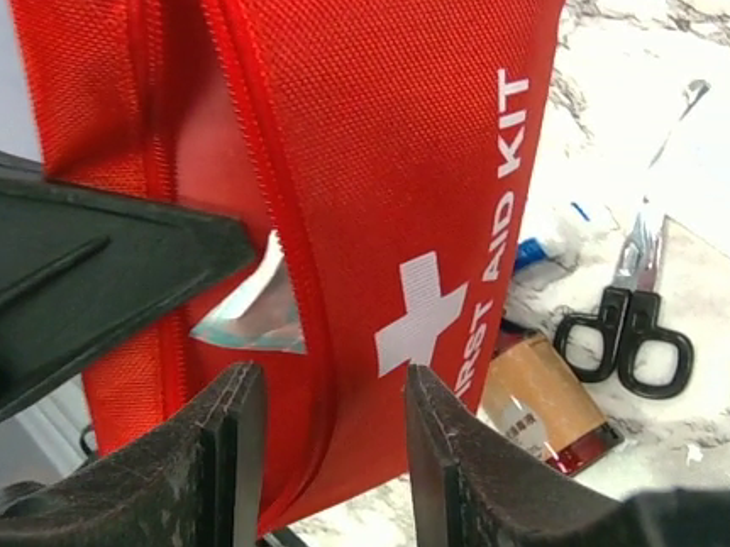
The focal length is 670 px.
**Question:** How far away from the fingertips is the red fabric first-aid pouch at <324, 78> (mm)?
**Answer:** 65

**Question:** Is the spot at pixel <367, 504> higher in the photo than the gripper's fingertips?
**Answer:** no

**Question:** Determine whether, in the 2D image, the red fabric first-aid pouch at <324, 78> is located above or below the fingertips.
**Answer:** above

